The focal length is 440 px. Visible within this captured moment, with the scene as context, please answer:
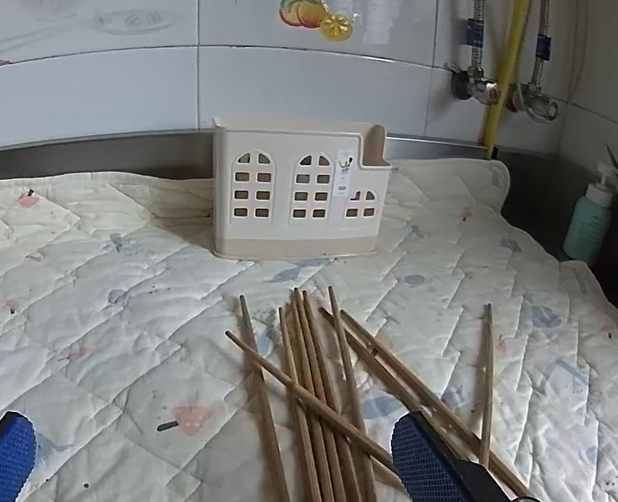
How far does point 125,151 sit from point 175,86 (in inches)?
4.01

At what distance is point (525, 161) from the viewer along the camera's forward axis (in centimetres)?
69.1

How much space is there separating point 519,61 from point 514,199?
0.778ft

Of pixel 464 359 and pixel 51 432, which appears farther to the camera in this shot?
pixel 464 359

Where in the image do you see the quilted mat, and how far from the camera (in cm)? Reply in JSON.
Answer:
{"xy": [103, 330], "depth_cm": 33.3}

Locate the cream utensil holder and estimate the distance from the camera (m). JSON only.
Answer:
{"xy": [300, 198], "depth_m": 0.457}

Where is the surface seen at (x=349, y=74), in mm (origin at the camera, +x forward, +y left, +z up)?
(560, -62, 236)

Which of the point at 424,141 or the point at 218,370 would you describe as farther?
the point at 424,141

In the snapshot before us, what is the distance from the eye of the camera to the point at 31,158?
0.449m

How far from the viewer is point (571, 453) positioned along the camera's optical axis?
274 mm

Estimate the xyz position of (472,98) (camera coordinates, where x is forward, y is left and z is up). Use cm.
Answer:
(63.0, -26.3, 23.7)

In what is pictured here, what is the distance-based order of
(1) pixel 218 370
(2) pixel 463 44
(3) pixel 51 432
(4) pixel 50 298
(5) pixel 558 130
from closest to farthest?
(3) pixel 51 432 < (1) pixel 218 370 < (4) pixel 50 298 < (2) pixel 463 44 < (5) pixel 558 130

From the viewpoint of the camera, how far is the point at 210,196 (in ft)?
1.718

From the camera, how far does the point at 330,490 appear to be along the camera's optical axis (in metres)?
0.232

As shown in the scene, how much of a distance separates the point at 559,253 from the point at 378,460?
0.537 metres

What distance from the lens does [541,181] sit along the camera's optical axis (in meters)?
0.722

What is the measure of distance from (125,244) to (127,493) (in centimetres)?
31.9

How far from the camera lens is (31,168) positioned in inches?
17.89

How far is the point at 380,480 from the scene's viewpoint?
247 mm
